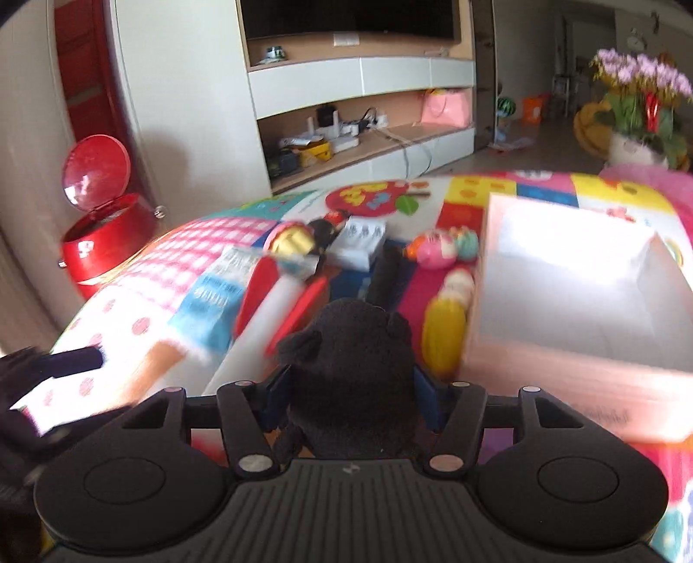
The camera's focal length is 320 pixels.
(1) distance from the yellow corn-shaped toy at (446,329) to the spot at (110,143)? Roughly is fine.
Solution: About 83 centimeters.
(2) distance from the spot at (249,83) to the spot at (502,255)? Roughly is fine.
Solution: About 111 centimeters.
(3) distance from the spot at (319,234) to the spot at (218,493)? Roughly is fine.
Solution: About 31 centimeters.
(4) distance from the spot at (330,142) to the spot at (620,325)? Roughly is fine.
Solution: About 159 centimeters.
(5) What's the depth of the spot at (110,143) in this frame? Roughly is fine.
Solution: About 55 centimeters.
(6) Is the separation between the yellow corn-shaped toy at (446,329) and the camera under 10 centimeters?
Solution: No.
